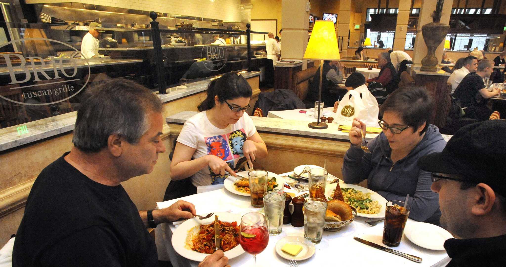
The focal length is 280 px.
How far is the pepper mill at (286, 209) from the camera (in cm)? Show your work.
Edge pixels: (288, 194), (286, 224)
True size across the line of sight: about 14.7 cm
Size in the image = sqrt((288 - 286)^2 + (224 - 194)^2) = 30 px
Distance from the camera = focal length * true size / size in the image = 280 * 14.7 / 30 = 137.2 cm
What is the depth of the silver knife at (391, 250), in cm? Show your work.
Edge pixels: (353, 238), (422, 261)
True size across the line of sight: about 29.9 cm
Size in the image = sqrt((422 - 353)^2 + (261 - 238)^2) = 73 px
Distance from the camera = focal length * true size / size in the image = 280 * 29.9 / 73 = 114.7 cm
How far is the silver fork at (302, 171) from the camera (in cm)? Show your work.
Edge pixels: (294, 174), (308, 165)
True size across the line of sight: about 11.8 cm
Size in the image = sqrt((308 - 294)^2 + (174 - 165)^2) = 17 px
Distance from the camera = focal length * true size / size in the image = 280 * 11.8 / 17 = 194.4 cm
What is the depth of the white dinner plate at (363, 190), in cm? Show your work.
Edge pixels: (324, 191), (385, 209)
True size across the line of sight: about 34.6 cm
Size in the image = sqrt((385 - 324)^2 + (209 - 191)^2) = 64 px
Distance from the camera = focal length * true size / size in the image = 280 * 34.6 / 64 = 151.4 cm
